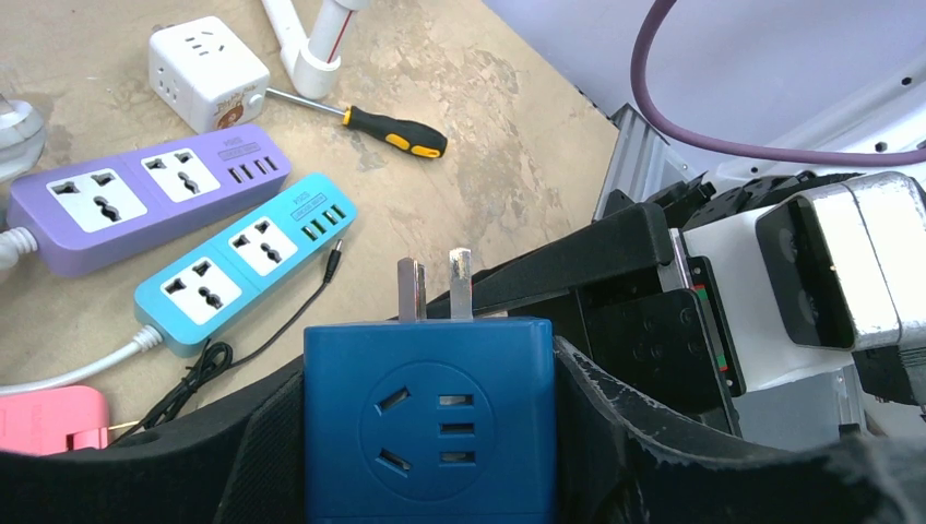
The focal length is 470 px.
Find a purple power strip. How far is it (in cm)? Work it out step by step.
Position in the image: (142, 197)
Edge pixels: (31, 231), (291, 165)
Size in the image = √((291 − 31)² + (231 − 165)²) = 268 px
Physical size ≈ 15.8 cm
Depth = focal length × physical size / size in the image = 470 × 15.8 / 268 = 27.7 cm
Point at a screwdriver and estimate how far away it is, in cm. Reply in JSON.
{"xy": [393, 129], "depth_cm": 43.7}
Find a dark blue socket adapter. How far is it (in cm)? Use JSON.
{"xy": [426, 420], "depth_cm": 10.8}
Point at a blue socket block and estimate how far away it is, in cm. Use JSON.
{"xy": [428, 377], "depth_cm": 10.9}
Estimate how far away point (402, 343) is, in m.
0.111
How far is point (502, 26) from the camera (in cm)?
64.5
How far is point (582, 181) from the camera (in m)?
0.605
